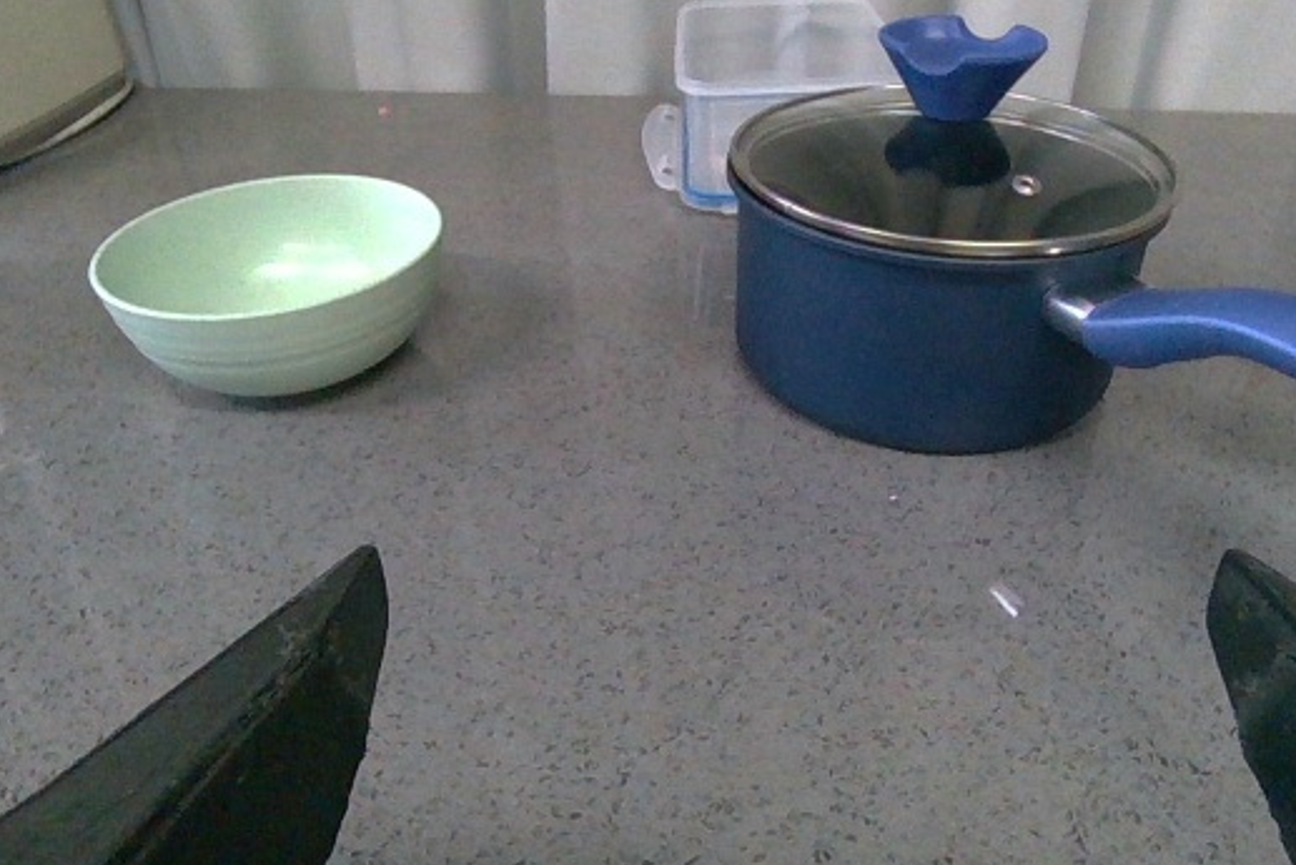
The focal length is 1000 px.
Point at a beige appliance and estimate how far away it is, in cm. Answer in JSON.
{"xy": [8, 51], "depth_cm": 63.2}
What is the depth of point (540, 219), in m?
0.56
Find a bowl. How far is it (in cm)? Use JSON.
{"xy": [276, 287], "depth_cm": 46.5}
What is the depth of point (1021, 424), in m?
0.37
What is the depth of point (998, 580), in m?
0.32
